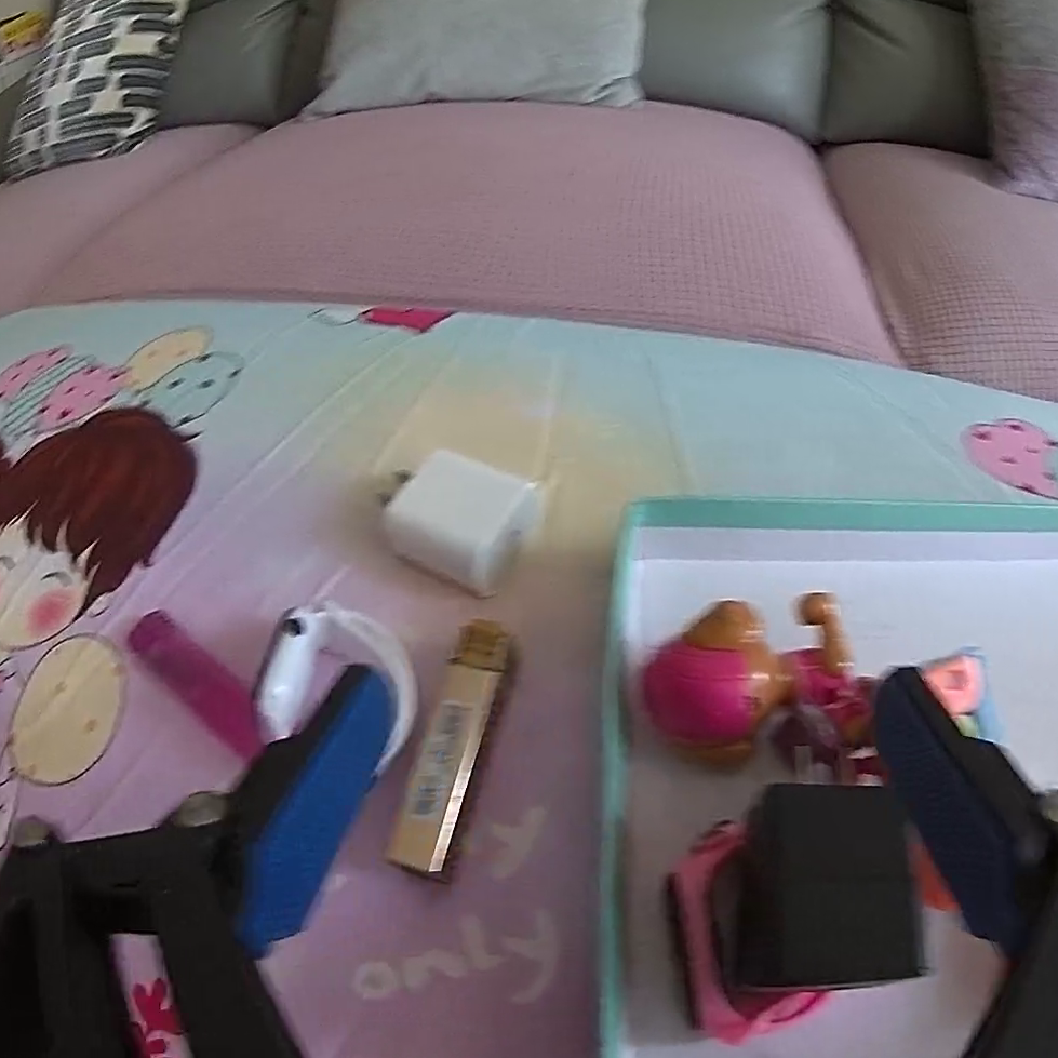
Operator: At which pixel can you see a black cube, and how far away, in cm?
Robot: [826, 884], 12.4 centimeters
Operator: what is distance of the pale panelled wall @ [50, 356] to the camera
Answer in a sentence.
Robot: This photo doesn't show any pale panelled wall.
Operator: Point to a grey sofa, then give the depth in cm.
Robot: [738, 0], 68.5 centimeters
